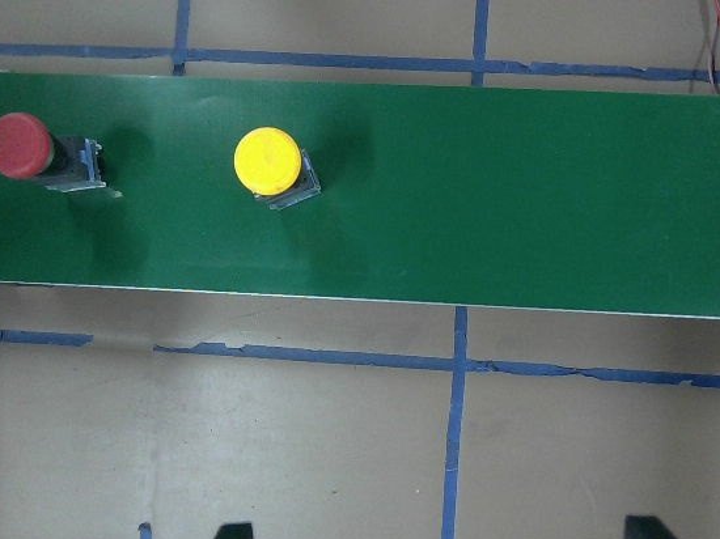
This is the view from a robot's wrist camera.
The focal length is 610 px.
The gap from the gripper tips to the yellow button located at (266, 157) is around 26.7cm.
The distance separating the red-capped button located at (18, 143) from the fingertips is 34.5cm.
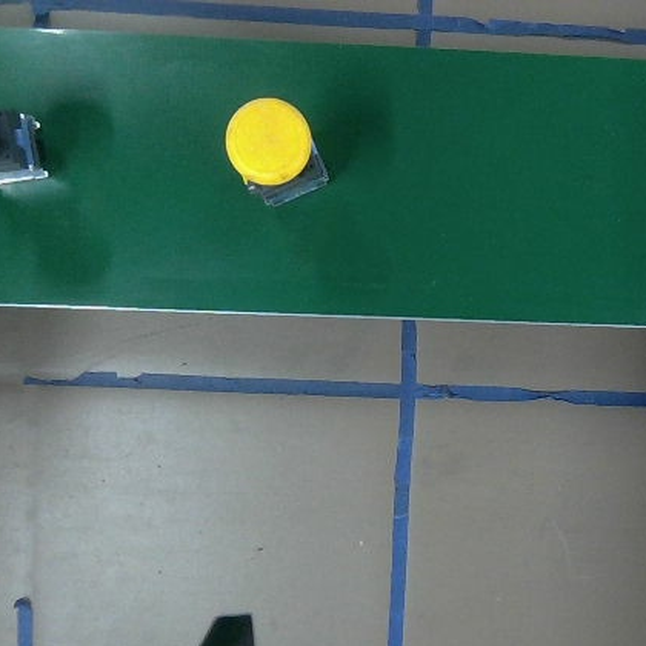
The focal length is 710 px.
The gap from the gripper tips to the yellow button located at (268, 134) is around 25.6cm.
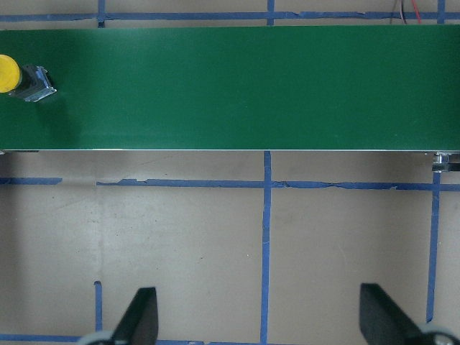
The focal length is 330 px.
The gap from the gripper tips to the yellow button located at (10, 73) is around 34.9cm.
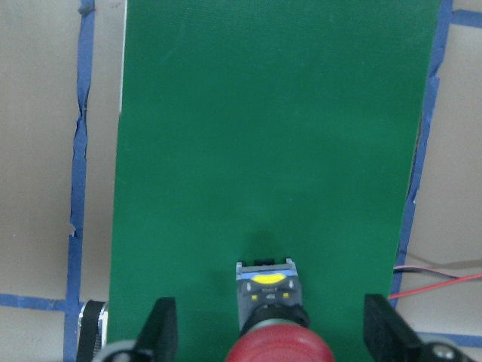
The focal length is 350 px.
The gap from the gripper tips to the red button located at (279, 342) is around 2.4cm.
